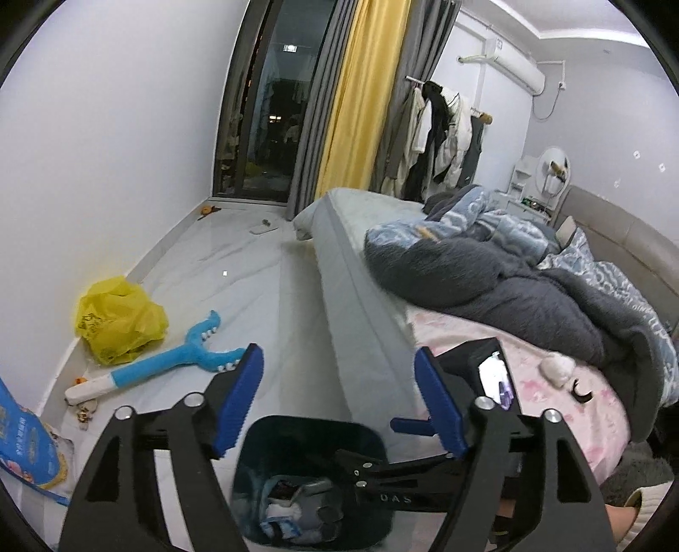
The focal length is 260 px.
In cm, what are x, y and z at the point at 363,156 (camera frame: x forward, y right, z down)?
(183.6, 19.4, -96.1)

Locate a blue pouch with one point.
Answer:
[26,450]

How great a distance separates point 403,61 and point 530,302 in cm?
208.1

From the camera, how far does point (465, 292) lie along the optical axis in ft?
1.263

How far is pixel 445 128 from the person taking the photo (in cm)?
162.9

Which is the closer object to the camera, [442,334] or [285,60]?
[442,334]

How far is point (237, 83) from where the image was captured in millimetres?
1619

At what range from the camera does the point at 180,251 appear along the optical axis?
50.54 inches

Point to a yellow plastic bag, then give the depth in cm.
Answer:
(119, 319), 58.9 cm

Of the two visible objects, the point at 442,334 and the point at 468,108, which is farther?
the point at 468,108

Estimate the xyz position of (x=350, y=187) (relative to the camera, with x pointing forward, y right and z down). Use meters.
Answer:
(1.968, 0.099, -0.748)

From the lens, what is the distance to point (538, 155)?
6.102ft

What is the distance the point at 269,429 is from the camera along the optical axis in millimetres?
364

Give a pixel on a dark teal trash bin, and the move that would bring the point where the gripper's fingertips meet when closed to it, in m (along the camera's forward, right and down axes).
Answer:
(313, 426), offset (0.250, -0.039, 0.202)

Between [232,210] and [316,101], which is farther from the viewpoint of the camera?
[232,210]

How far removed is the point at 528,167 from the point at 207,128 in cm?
299.3

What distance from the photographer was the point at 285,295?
1137mm

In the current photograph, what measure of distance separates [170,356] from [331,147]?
1.711 meters

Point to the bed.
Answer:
[530, 381]

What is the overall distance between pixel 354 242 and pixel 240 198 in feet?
5.831

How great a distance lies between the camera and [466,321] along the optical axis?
0.385 m

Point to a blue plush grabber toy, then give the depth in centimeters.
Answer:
(169, 365), 64.2 centimeters
